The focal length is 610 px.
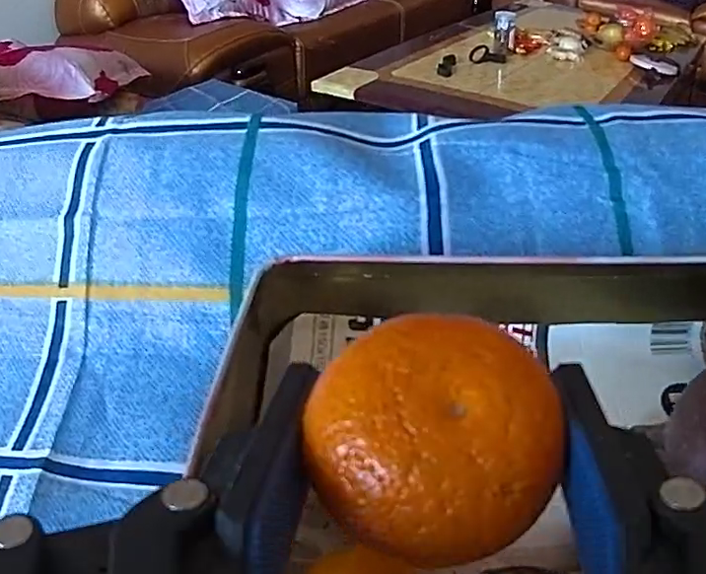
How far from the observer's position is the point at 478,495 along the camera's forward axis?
0.291 feet

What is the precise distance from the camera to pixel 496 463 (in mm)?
90

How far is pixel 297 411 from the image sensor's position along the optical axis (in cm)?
10.4

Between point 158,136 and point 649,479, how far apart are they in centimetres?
24.7

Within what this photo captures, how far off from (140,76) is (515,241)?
154.0cm

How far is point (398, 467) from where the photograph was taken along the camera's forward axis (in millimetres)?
90

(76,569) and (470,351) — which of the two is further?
(470,351)

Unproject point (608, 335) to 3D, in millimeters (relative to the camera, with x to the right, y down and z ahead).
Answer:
(96, 20, 214)

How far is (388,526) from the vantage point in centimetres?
9.1

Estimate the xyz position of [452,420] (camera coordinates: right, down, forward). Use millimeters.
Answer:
(15, 21, 93)

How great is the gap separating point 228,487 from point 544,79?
4.951 feet

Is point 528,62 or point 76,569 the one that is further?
point 528,62

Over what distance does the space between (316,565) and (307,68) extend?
2.08m

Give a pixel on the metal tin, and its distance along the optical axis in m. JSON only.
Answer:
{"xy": [519, 275], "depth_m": 0.203}

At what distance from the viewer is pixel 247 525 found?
7.9cm

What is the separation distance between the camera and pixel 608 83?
1.38 m

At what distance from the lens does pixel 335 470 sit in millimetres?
94

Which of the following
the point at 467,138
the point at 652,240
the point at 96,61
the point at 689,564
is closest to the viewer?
the point at 689,564

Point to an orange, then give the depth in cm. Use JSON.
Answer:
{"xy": [433, 438], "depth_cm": 9.2}
